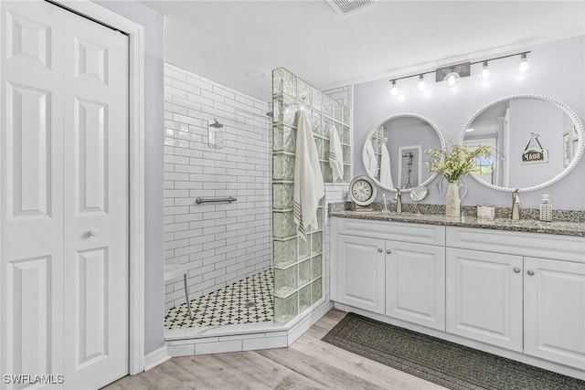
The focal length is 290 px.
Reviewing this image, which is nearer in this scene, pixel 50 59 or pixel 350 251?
pixel 50 59

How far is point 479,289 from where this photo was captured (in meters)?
2.05

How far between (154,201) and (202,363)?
1.15m

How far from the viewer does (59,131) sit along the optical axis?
59.9 inches

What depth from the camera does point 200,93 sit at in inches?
117

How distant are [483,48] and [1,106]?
129 inches

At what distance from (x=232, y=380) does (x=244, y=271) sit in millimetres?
1778

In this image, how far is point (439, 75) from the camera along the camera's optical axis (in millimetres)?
2715

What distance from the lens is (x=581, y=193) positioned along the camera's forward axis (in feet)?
7.06

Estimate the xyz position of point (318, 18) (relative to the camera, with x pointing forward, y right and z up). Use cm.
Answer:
(200, 18, 123)

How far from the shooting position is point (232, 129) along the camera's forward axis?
11.0 ft

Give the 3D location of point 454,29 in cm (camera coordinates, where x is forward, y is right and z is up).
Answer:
(214, 121, 123)

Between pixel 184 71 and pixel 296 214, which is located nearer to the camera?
pixel 296 214

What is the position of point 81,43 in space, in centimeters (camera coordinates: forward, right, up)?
(160, -117, 84)

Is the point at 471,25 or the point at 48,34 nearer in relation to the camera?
the point at 48,34

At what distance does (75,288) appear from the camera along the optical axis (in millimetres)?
1588

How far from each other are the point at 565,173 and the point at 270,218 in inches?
120

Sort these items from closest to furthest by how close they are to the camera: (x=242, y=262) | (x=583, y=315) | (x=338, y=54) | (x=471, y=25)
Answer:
(x=583, y=315), (x=471, y=25), (x=338, y=54), (x=242, y=262)

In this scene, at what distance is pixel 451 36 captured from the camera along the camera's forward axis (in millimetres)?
2229

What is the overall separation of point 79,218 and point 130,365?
98cm

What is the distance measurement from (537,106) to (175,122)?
3.11 m

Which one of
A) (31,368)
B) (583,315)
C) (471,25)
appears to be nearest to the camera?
(31,368)

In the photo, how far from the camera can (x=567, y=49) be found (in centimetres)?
221
